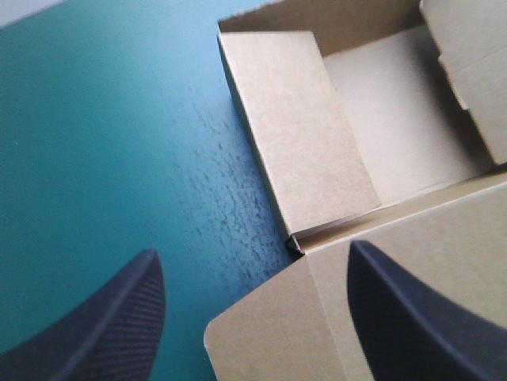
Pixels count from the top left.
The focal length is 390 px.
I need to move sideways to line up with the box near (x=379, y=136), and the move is 5 in right.
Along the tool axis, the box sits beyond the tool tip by 12 in.
